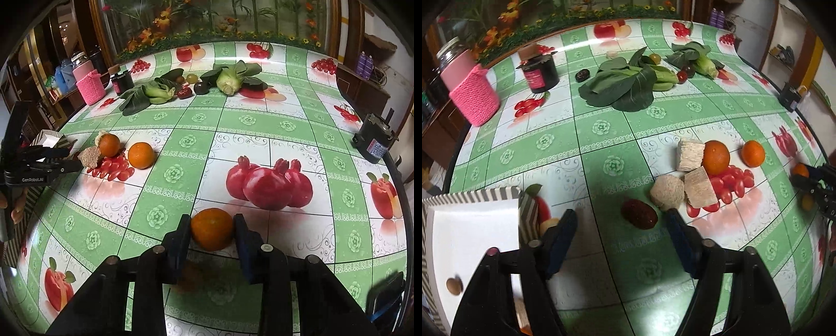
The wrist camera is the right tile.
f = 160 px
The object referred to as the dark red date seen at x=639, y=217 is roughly one inch long.
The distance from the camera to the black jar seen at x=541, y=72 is eight inches.
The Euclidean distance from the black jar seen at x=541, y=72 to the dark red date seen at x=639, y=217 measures ten inches.
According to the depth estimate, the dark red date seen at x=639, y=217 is four inches from the camera.
